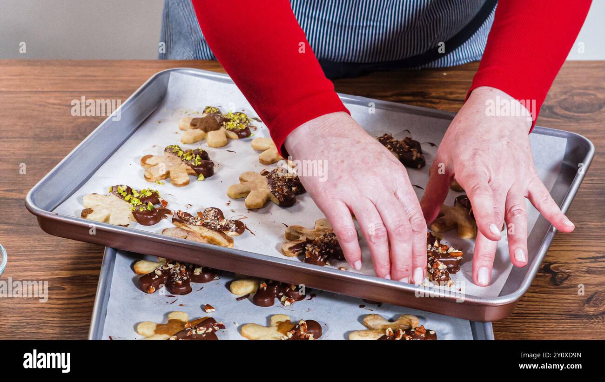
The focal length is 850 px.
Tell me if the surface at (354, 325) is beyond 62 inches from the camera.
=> no
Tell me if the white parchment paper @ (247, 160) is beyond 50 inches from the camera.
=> no
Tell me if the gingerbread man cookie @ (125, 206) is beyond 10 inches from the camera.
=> yes
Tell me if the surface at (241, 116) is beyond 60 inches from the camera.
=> no
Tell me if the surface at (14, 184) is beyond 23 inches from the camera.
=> yes
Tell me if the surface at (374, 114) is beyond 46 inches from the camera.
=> no
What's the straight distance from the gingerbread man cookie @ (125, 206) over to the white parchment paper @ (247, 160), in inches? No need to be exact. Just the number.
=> 6
